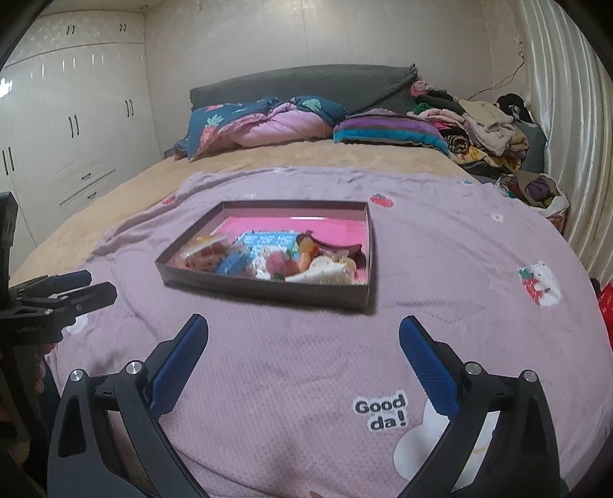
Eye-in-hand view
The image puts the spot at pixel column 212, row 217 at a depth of 17.9 inches.
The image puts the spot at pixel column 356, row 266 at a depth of 12.4 inches.
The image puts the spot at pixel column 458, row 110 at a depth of 50.8 inches.
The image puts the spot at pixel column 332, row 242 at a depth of 15.0 inches.
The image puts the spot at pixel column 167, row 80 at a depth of 73.4 inches.
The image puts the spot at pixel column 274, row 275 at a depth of 11.2 inches.
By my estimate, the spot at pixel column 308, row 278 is 10.3 inches from the camera.
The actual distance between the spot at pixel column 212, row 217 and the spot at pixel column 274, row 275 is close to 9.8 inches.
